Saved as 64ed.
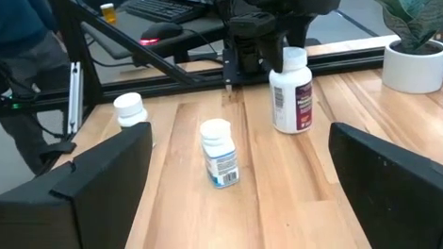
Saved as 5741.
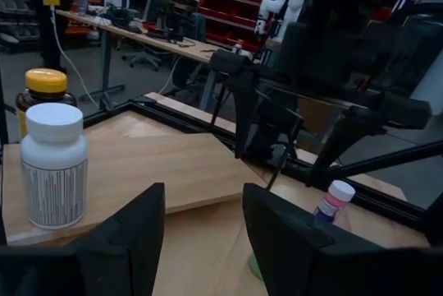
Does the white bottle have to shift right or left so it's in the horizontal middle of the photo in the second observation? Right.
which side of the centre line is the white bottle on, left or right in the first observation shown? Right.
